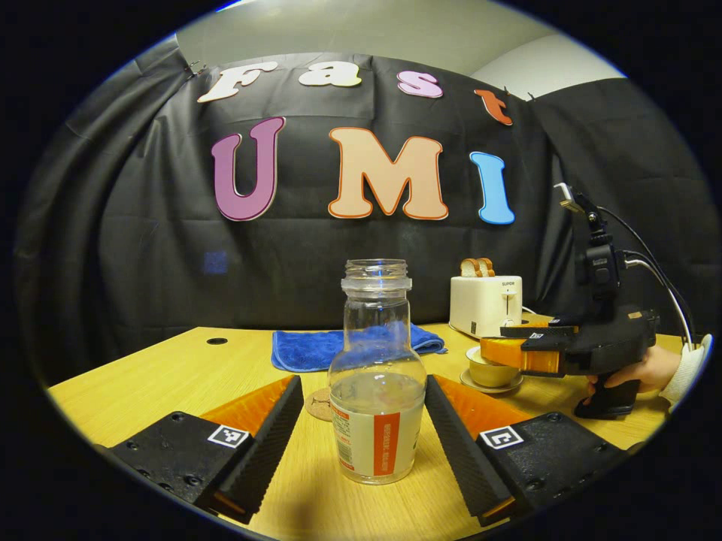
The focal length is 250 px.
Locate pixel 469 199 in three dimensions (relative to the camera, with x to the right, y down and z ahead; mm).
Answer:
(335, -252, 664)

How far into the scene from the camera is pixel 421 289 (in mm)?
653

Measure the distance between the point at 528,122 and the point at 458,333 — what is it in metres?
1.10

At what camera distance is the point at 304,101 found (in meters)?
0.60

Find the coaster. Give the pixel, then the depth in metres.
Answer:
(320, 403), 0.273 metres

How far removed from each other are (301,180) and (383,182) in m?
0.22

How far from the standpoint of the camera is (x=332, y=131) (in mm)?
608

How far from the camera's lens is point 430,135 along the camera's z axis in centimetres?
64.6

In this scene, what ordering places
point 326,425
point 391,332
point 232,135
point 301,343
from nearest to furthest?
point 391,332
point 326,425
point 301,343
point 232,135

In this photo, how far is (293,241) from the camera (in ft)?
2.00

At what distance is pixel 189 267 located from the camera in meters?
0.58

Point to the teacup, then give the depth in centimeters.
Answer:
(490, 373), 24.5 centimeters

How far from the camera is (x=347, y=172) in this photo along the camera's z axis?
614 millimetres

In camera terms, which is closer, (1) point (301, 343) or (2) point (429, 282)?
(1) point (301, 343)

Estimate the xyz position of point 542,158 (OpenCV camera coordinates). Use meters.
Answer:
(0.762, -0.548, 0.696)

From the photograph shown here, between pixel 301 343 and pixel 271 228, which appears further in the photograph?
pixel 271 228

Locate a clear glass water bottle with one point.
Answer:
(377,376)

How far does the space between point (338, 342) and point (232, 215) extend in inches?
18.68

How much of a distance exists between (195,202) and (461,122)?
94.3cm

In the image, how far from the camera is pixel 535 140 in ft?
2.28
